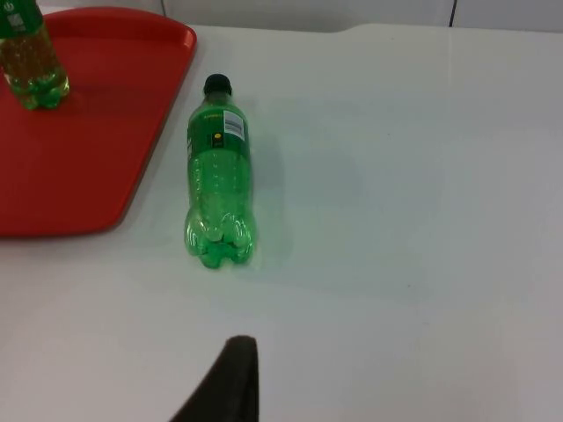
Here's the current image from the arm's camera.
I'd like the distance from the camera to the spot at (424, 178). (in inches) The spot at (424, 178) sits about 21.1 inches away.
Compare the spot at (225, 61) with the spot at (157, 273): which one is closer to the camera? The spot at (157, 273) is closer.
distance camera the spot at (419, 132)
(in inches) It's about 22.9 inches away.
Give an estimate of the distance between the spot at (158, 71) and the spot at (100, 64). (in inches) That's roughly 3.1 inches.
Which object, the spot at (86, 368) or the spot at (158, 71), has more distance to the camera? It would be the spot at (158, 71).
How far from the camera would you say the spot at (100, 64) is in inches? About 27.1 inches.
Compute the norm of the vector from the spot at (86, 368) to the spot at (225, 61). (in inches) About 16.7 inches.
